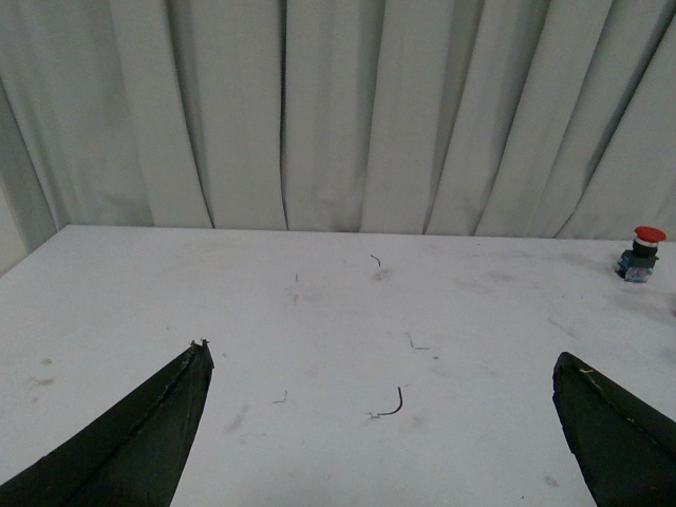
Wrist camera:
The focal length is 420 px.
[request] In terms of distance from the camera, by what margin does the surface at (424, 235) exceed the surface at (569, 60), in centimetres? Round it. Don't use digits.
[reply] Eighteen centimetres.
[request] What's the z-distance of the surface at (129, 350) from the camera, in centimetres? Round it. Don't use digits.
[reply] Forty-six centimetres.
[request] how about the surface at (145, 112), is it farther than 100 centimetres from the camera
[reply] No.
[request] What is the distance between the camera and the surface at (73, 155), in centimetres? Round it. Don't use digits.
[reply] Sixty-two centimetres.
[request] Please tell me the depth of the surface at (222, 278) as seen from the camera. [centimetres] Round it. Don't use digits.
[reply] Fifty-eight centimetres.
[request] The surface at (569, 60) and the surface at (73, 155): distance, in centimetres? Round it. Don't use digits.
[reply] Seventy centimetres.
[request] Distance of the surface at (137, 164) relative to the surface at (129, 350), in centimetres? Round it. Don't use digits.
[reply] Thirty-one centimetres.
